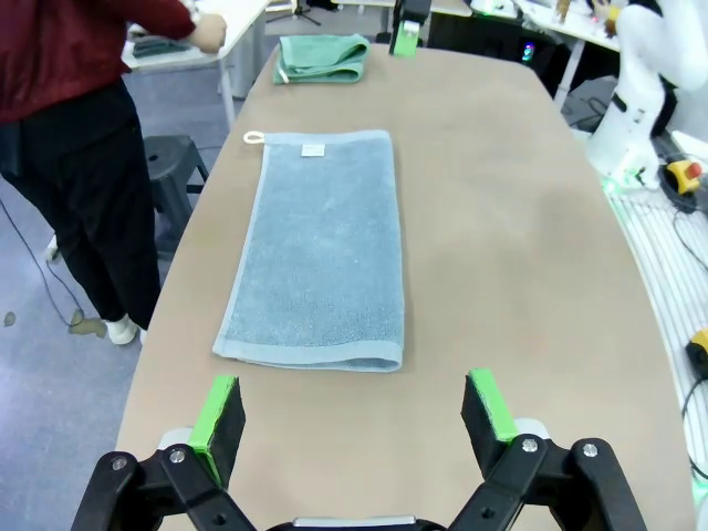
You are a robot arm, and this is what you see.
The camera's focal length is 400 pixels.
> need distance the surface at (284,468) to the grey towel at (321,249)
Approx. 23.7 cm
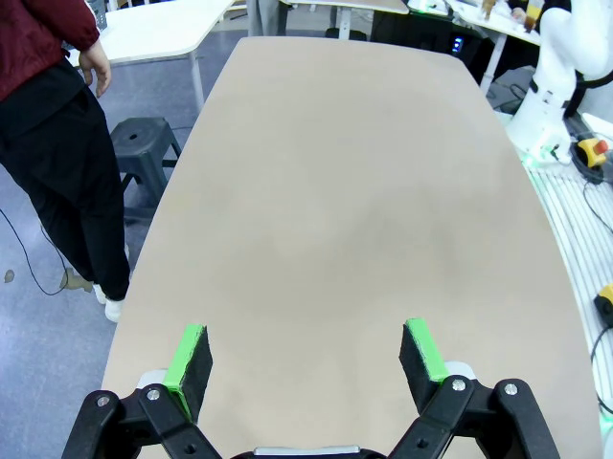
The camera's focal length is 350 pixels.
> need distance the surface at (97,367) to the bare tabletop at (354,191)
Approx. 122.7 cm
